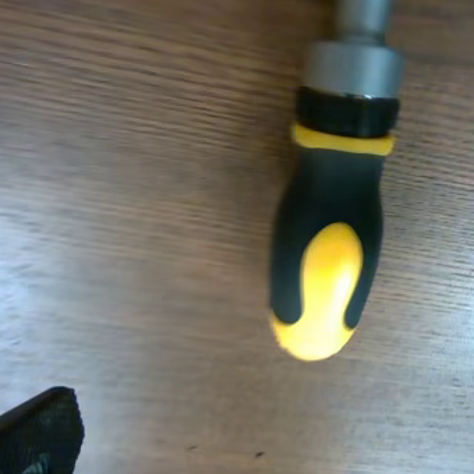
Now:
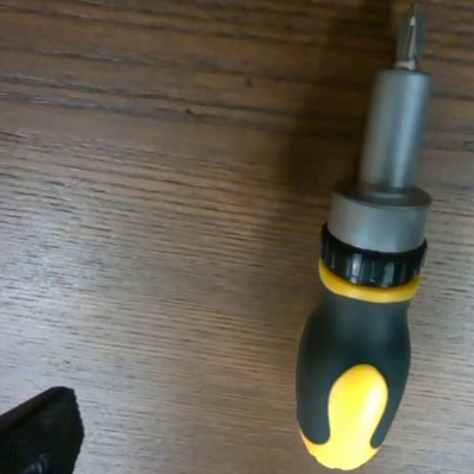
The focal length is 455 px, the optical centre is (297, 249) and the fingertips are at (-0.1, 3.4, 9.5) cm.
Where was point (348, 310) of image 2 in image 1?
[323, 165]
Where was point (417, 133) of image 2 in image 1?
out of view
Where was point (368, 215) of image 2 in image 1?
[345, 57]
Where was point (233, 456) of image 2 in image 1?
[201, 377]
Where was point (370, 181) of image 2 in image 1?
[346, 25]
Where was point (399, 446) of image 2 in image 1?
[370, 360]
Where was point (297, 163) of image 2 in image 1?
[270, 27]
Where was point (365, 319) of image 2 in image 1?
[341, 173]
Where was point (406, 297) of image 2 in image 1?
[381, 151]
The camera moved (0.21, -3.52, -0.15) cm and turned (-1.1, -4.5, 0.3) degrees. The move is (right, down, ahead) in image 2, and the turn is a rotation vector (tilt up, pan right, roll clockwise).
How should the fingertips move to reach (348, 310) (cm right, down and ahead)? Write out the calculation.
Same point in image 1: (323, 165)
Lens distortion: small
With the camera's turn undone = (323, 165) rotated by (1.1, 4.5, -0.3) degrees = (359, 155)
Shift in y = 155 − 310 = -155 px
Pixels from centre = 155 − 249 = -94 px
Depth = (focal length × move down − pixels from centre × move ahead) / shift = (455 × (-3.52) − (-94) × (-0.15)) / (-155) = (-1601.6 − 14.1) / (-155) = -1615.7 / (-155) = 10.4 cm
Right of the camera = (x − centre x) × depth / focal length = (348 − 297) × 10.4 / 455 = 1.2 cm
Down from the camera = (y − centre y) × depth / focal length = (310 − 249) × 10.4 / 455 = 1.4 cm
From the fingertips = (right, down, depth) − fingertips = (1.2, 1.4, 10.4) − (-0.1, 3.4, 9.5) = (1.3, -2.0, 0.9) cm
If I closed now, would that point be between the fingertips? no
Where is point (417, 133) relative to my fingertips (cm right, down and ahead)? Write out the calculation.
Same point in image 1: out of view, so can't triangulate
Depth by eye ≈ 9.3 cm
Right of the camera = (x − centre x) × depth / focal length = (417 − 297) × 9.3 / 455 = 2.5 cm
Down from the camera = (y − centre y) × depth / focal length = (133 − 249) × 9.3 / 455 = -2.4 cm
From the fingertips = (right, down, depth) − fingertips = (2.5, -2.4, 9.3) − (-0.1, 3.4, 9.5) = (2.6, -5.8, -0.2) cm
If I closed now, would that point be between the fingertips? no
